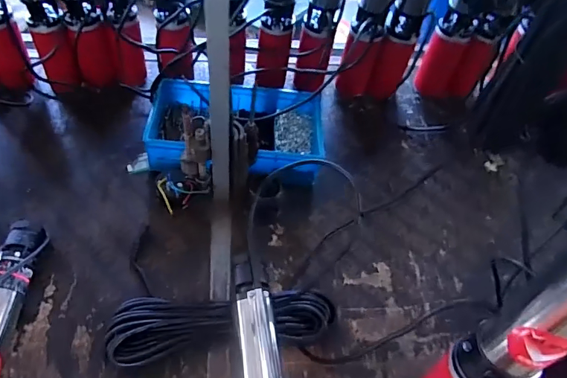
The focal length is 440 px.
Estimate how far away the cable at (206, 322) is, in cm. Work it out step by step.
Endpoints: (107, 332), (334, 322)
Physical span ≈ 34.3 cm
Apparent span = √((334 - 107)² + (332 - 322)²) = 227 px
Distance = focal length · physical span / apparent span = 440 · 34.3 / 227 = 66.5 cm
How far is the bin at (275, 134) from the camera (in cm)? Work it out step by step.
Endpoints: (145, 123), (324, 141)
Physical span ≈ 36.8 cm
Apparent span = √((324 - 145)² + (141 - 123)²) = 180 px
Distance = focal length · physical span / apparent span = 440 · 36.8 / 180 = 90.0 cm
